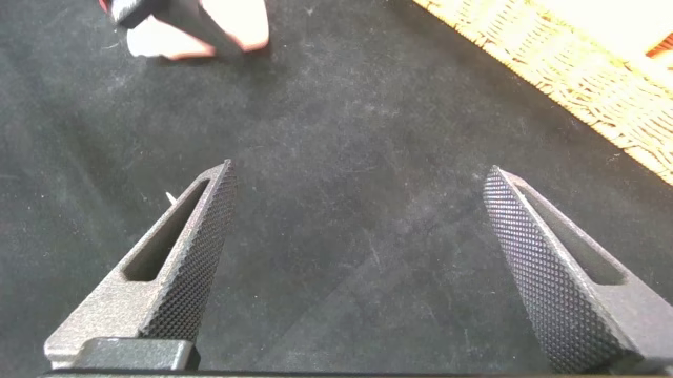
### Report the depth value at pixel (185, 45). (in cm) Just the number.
29.3

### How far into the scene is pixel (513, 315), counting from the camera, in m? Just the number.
0.230

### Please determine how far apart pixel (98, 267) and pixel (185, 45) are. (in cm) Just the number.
19.4

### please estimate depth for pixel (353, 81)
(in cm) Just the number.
29.1

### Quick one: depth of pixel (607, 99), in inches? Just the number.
9.5

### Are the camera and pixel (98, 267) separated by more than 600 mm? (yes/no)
no

